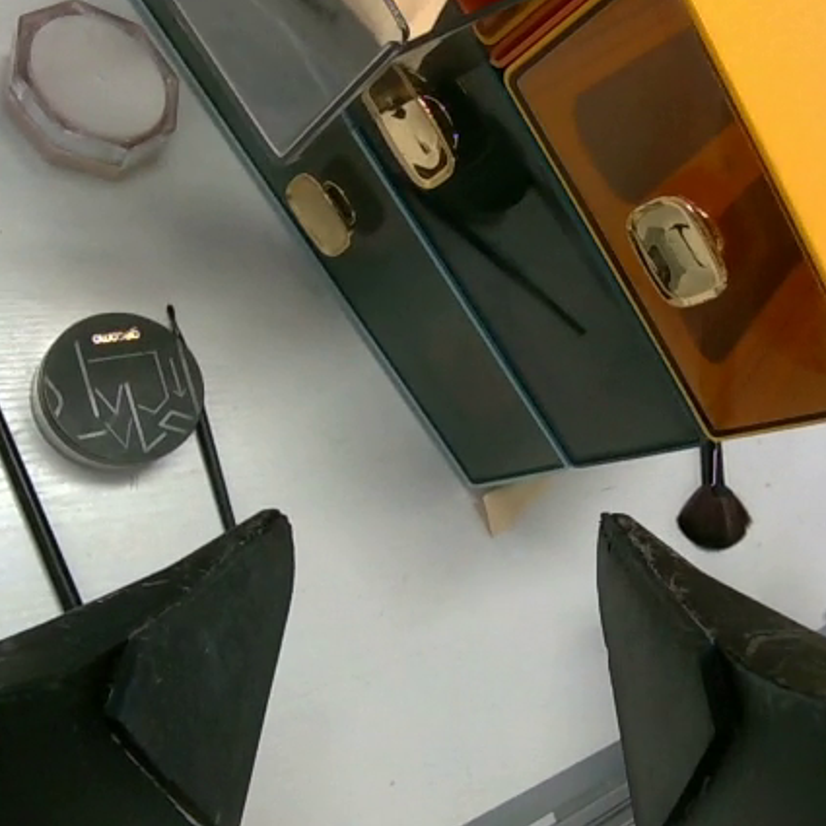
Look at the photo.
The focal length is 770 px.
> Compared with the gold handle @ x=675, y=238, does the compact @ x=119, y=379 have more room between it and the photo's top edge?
yes
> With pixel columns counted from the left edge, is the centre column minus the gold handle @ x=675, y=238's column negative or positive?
negative
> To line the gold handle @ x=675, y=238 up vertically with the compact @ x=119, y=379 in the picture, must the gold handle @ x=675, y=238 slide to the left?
yes
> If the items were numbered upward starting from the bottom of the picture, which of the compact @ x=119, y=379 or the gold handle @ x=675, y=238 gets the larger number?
the gold handle
